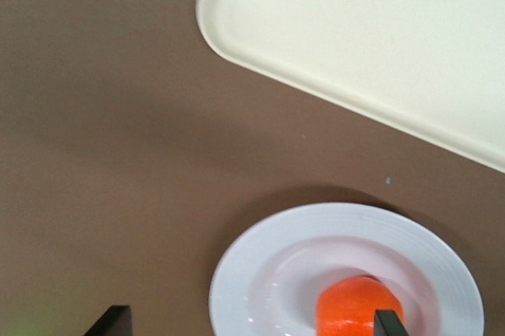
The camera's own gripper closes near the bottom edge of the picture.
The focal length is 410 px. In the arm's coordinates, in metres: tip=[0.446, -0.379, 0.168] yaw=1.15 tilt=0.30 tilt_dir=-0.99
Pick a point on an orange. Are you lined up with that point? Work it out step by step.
Orange: at (347, 304)
Going straight down, the gripper lands at: (302, 179)
Offset right in the picture ≈ 0.040 m
Offset up in the picture ≈ -0.086 m
Picture right, in the arm's axes = (cos(yaw), sin(yaw)) = (cos(1.15), sin(1.15)) = (0.408, 0.913)
Picture up, in the arm's axes = (-sin(yaw), cos(yaw)) = (-0.913, 0.408)
Move = offset right × picture right + offset up × picture up = 0.040 × (0.408, 0.913) + (-0.086) × (-0.913, 0.408) = (0.095, 0.001) m
New position = tip + move = (0.446, -0.379) + (0.095, 0.001) = (0.541, -0.378) m
Length of the move = √(0.095² + 0.001²) = 0.095 m
Lined up (within 0.02 m)? 0.095 ≥ 0.02, so no
